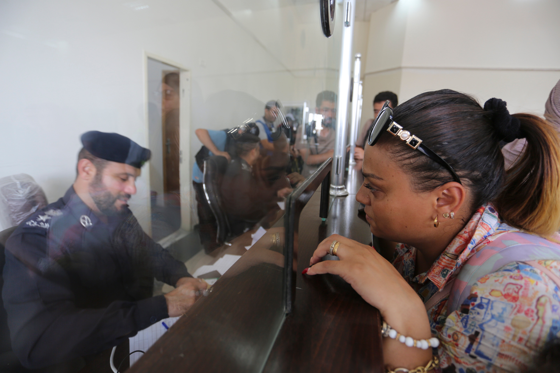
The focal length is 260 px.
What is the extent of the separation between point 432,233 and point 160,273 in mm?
855

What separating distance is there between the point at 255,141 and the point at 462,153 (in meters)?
1.22

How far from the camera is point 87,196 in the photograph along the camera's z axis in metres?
0.62

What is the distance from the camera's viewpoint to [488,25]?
5.35 m

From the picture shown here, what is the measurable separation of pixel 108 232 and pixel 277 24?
6.67 feet

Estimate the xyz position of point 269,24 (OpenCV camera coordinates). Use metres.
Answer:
(-0.08, -1.27, 2.09)

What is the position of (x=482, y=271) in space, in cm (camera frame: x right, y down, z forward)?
(36, 15, 47)

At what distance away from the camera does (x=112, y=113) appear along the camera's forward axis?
2.48 ft

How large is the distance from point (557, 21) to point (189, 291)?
801cm

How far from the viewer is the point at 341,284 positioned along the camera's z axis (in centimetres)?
54

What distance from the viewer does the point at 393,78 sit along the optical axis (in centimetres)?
598

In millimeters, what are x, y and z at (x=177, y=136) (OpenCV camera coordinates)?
(-448, -222, 1164)

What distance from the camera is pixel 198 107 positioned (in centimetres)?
135

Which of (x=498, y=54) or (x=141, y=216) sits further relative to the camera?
(x=498, y=54)

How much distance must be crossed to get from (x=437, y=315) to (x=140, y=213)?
807mm

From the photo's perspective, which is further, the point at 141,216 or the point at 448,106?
the point at 141,216

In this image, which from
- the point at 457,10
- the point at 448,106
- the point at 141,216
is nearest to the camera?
the point at 448,106

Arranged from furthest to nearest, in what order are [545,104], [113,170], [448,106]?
[545,104], [113,170], [448,106]

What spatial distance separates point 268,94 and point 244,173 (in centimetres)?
77

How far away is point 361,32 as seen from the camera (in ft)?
21.6

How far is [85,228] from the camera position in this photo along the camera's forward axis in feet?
2.09

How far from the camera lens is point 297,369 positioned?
1.10ft

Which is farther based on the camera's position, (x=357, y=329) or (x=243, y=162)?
(x=243, y=162)
